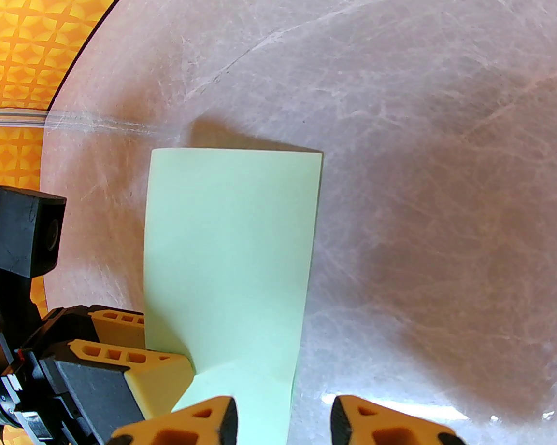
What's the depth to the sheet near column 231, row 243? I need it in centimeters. 14.2cm
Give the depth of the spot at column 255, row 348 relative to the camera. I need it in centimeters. 14.0cm
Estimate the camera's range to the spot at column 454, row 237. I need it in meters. 0.091m
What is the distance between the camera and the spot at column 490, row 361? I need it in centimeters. 8.2cm
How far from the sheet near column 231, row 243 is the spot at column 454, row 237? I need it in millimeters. 91mm
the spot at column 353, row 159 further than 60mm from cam Yep
